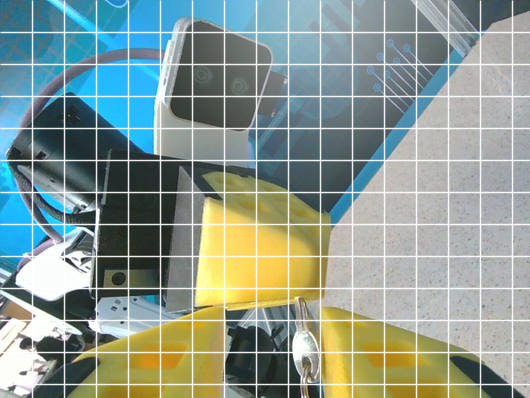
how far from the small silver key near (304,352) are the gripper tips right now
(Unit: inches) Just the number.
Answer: 0.5
